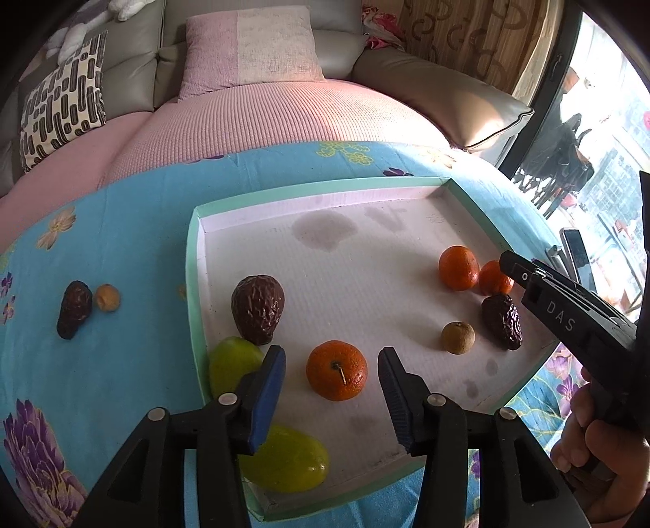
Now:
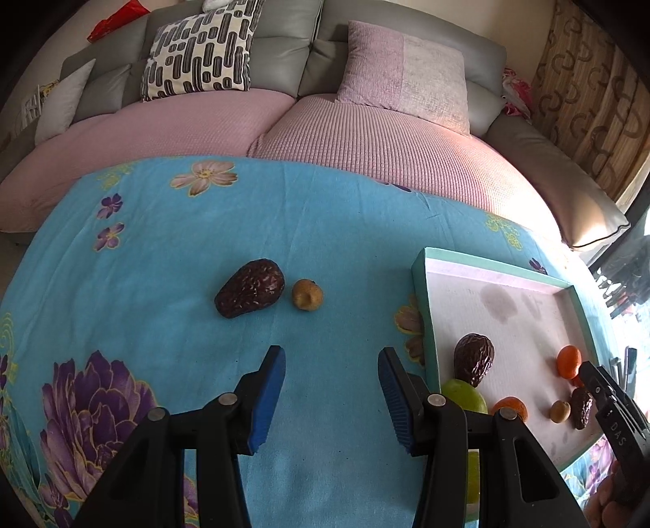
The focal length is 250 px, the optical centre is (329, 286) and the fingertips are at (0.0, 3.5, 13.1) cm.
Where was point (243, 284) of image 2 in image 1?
[62, 307]
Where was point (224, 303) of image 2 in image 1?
[59, 328]
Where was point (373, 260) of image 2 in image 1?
[165, 242]
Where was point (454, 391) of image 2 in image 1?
[214, 352]
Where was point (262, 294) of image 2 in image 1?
[73, 310]
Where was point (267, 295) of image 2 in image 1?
[77, 310]
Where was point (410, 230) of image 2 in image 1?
[209, 194]
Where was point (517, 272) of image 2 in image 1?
[351, 186]
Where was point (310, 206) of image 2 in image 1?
[119, 216]
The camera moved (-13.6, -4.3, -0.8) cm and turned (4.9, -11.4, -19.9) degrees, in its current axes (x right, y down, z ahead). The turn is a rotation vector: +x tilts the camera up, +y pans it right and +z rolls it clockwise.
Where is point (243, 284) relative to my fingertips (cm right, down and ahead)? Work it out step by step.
Same point in image 1: (62, 307)
Lens distortion: too large to triangulate
Estimated depth ≈ 17.2 cm
Right of the camera ≈ -6.2 cm
Down from the camera ≈ -0.2 cm
Offset = (right, down, depth) - fingertips = (-6.2, -0.2, 17.2) - (0.0, 3.5, 13.1) = (-6.2, -3.7, 4.1) cm
Between the fingers? no
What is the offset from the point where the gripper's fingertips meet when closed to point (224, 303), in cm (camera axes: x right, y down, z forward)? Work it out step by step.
Same point in image 1: (59, 328)
Lens distortion: too large to triangulate
Estimated depth ≈ 17.0 cm
Right of the camera ≈ -7.6 cm
Down from the camera ≈ 1.2 cm
Offset = (right, down, depth) - fingertips = (-7.6, 1.2, 17.0) - (0.0, 3.5, 13.1) = (-7.6, -2.3, 3.9) cm
Between the fingers? no
